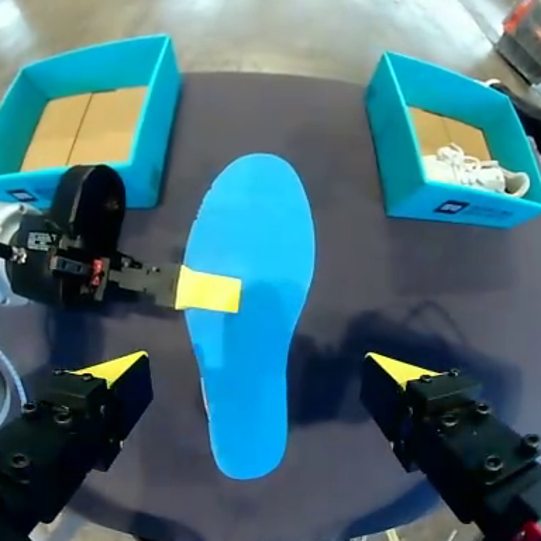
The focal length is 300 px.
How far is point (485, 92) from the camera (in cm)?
46.2
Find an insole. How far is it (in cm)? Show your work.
Pixel: (245, 313)
Opposite edges: (186, 316), (300, 316)
Apparent size = 300 - 186 = 114 px
True size ~ 7.5 cm
Distance = focal length * true size / apparent size = 300 * 7.5 / 114 = 19.7 cm
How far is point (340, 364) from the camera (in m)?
0.438
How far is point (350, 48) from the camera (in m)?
1.712
